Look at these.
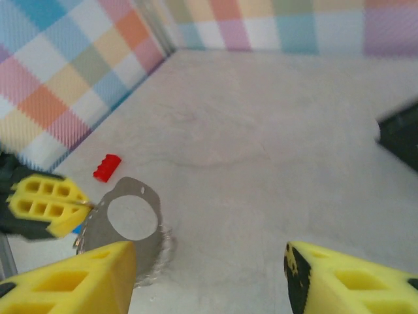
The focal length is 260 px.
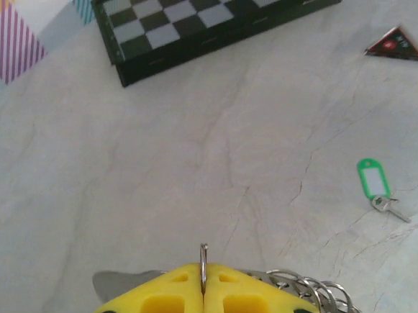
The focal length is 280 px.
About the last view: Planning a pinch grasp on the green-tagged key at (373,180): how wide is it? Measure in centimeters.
2.3 cm
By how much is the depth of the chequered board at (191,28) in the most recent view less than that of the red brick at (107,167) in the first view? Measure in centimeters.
18.1 cm
